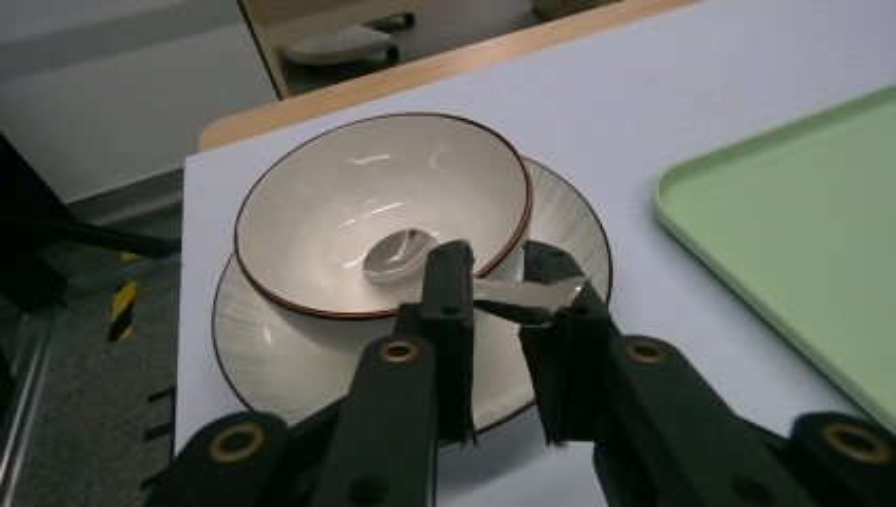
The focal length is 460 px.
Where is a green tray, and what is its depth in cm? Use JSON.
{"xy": [776, 205], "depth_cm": 24.3}
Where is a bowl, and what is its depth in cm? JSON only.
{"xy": [421, 172], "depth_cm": 21.4}
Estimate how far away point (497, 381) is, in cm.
18.5
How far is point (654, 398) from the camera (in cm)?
6.2
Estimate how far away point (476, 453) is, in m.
0.177
